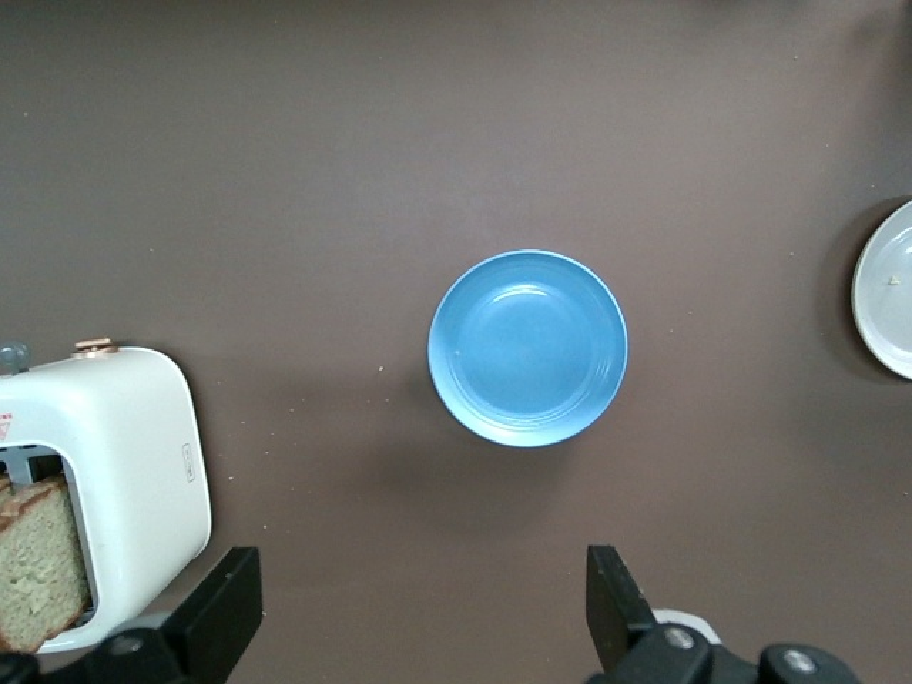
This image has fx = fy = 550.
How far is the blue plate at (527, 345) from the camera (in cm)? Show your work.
Real span ≈ 19.6 cm
Edge pixels: (429, 349), (626, 349)
Apparent span = 626 − 429 = 197 px
Depth = focal length × real span / apparent span = 550 × 19.6 / 197 = 54.7 cm
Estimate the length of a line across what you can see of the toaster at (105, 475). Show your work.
Real span ≈ 24.4 cm
Edge pixels: (77, 347), (136, 616)
Apparent span = √((136 − 77)² + (616 − 347)²) = 275 px
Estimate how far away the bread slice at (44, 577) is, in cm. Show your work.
Real span ≈ 11.4 cm
Edge pixels: (44, 479), (44, 640)
Apparent span = 640 − 479 = 161 px
Depth = focal length × real span / apparent span = 550 × 11.4 / 161 = 38.9 cm
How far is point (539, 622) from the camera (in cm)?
61.6
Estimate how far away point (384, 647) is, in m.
0.615
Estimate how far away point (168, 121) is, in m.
0.536
